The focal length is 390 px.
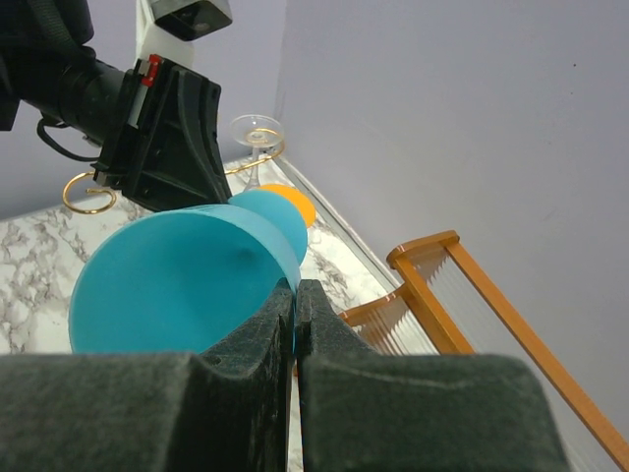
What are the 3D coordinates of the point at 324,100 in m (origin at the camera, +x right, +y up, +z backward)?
(0.018, 0.293, -0.827)

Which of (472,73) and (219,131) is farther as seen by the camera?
(219,131)

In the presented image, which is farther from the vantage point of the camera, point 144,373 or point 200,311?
point 200,311

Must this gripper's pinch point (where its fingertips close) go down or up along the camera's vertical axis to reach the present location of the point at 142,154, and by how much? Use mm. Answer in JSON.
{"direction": "up", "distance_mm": 76}

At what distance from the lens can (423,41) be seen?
596 millimetres

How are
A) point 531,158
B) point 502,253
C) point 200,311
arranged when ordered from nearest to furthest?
1. point 200,311
2. point 531,158
3. point 502,253

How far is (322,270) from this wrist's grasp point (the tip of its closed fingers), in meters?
0.654

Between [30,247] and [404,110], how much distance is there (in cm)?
71.6

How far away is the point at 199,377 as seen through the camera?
3.4cm

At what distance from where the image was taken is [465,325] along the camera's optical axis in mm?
474

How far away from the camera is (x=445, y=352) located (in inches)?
21.38

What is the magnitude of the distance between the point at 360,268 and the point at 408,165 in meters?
0.243

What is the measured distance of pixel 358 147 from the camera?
795 mm

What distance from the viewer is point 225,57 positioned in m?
0.810

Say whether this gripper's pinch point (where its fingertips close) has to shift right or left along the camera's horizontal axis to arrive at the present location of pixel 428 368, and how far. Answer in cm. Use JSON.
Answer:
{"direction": "right", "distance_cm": 1.7}

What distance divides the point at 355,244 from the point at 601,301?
1.550 feet

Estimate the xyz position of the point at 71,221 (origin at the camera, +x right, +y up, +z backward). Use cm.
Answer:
(-48.2, 3.2, -75.4)

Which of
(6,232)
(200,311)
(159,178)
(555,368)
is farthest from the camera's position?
(6,232)

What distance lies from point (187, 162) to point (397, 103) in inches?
19.55

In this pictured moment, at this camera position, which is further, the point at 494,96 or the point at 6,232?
the point at 6,232

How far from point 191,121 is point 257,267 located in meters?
0.137

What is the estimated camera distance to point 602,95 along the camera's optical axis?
17.23 inches

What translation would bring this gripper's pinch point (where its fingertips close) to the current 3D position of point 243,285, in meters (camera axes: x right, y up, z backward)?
(-0.029, -0.005, -0.042)

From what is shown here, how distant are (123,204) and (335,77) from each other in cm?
51.2

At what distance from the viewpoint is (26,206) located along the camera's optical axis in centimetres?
77.3

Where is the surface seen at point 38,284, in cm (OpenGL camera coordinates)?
(-47.6, -8.0, -65.6)

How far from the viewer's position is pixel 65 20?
25.2 centimetres
